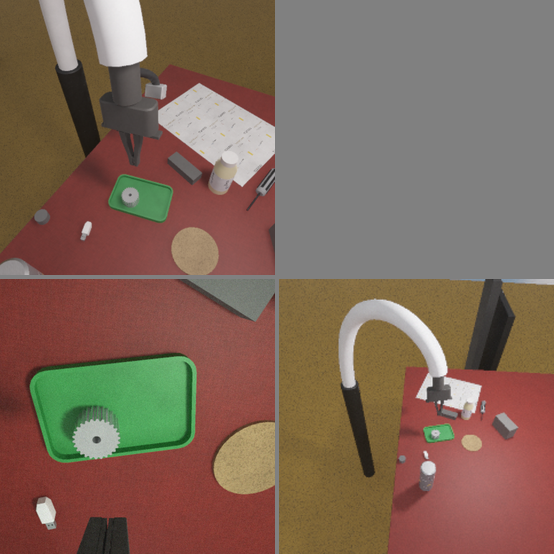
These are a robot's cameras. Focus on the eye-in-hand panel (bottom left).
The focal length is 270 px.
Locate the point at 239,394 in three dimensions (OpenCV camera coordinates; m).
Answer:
(0.088, -0.019, 0.229)

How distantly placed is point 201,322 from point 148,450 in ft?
0.367

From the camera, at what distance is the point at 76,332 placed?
0.191 metres

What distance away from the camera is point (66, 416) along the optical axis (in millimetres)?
217

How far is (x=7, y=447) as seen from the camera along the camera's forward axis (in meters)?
0.228

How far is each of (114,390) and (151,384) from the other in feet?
0.099

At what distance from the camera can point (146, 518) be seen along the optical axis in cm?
28.7

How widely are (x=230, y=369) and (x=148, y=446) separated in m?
0.094

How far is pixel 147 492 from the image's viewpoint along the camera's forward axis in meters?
0.270

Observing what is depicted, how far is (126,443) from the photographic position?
0.236 m

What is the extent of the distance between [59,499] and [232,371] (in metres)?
0.199

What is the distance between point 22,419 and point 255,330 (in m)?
0.198

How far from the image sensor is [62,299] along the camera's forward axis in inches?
7.09

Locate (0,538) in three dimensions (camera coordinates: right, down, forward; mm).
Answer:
(-143, 128, 277)

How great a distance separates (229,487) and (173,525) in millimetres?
76

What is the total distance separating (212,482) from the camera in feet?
0.896

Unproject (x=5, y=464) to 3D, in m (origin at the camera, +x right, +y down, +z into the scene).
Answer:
(-0.117, 0.043, 0.236)

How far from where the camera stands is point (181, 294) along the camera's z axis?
18.7 centimetres
